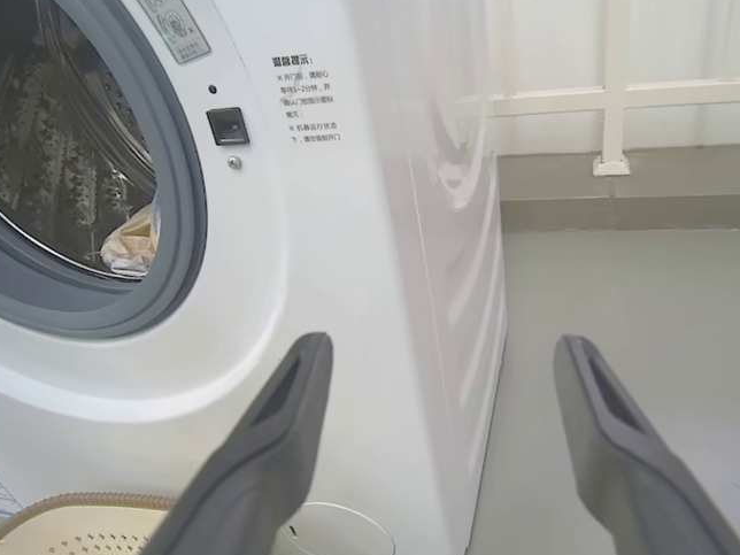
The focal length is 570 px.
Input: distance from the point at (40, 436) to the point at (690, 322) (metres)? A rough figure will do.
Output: About 0.86 metres, straight-line.
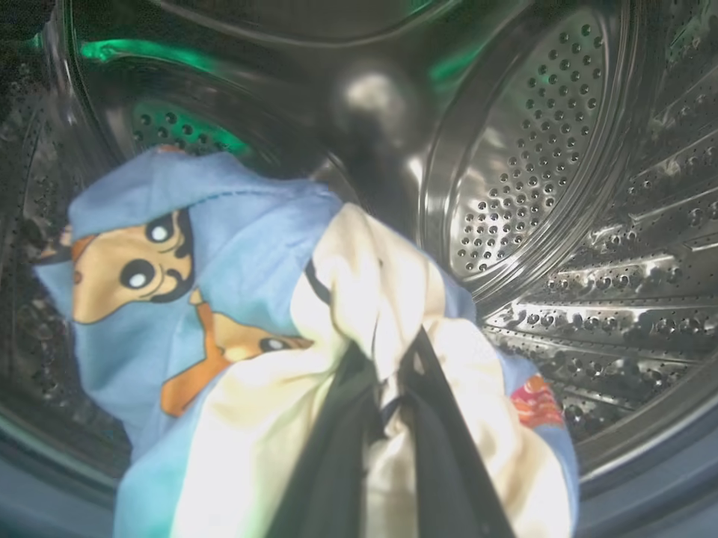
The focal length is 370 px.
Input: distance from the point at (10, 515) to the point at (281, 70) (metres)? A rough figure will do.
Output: About 0.33 metres, straight-line.
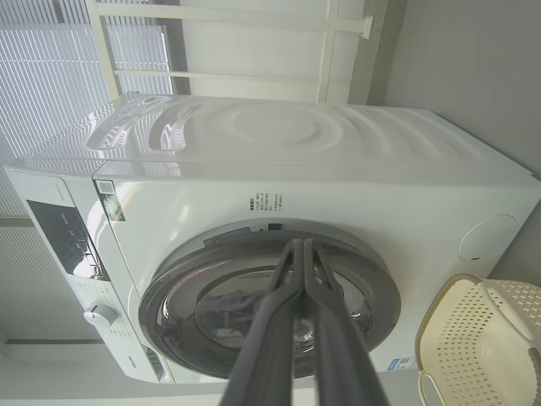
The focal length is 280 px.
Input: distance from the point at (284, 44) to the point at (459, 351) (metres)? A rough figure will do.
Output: About 1.24 metres, straight-line.
